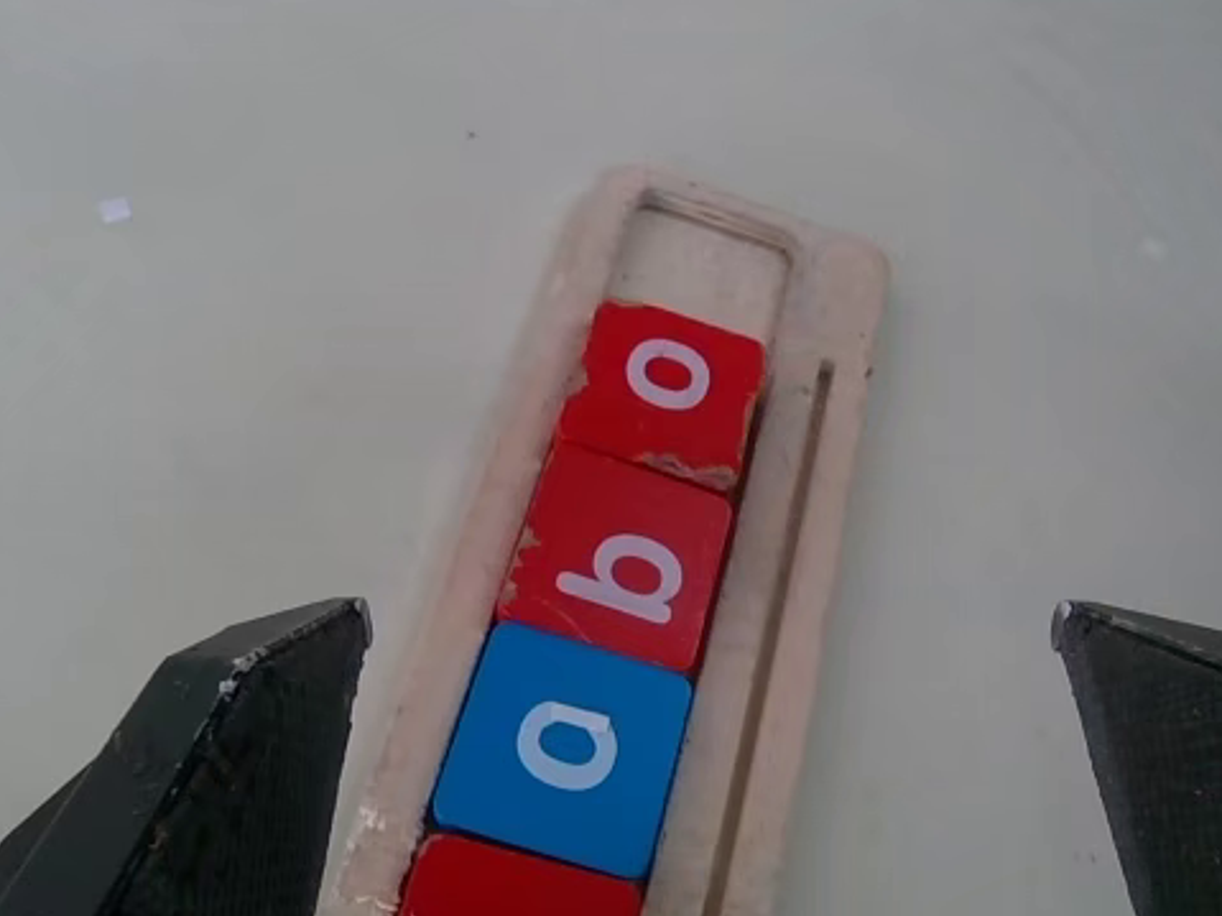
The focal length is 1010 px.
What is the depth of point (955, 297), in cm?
20.0
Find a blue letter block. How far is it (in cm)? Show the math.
Location: (562, 756)
Edges: (461, 720), (672, 780)
Size in pixels = √((672 - 461)² + (780 - 720)²) = 219 px
Real size ≈ 3.1 cm
Depth = focal length × real size / size in pixels = 1010 × 3.1 / 219 = 14.3 cm
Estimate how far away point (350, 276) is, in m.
0.178
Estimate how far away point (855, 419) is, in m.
0.181
